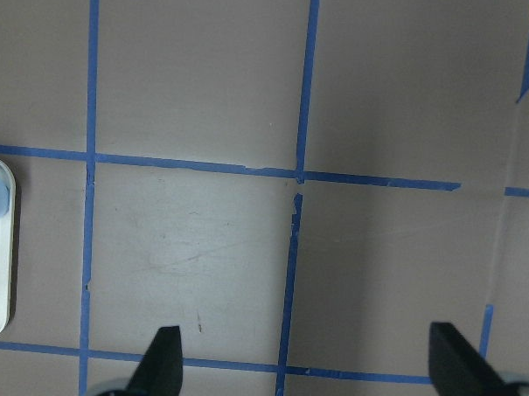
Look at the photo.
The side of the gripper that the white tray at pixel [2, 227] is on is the left.
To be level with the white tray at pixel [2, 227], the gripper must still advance 30.0 centimetres.
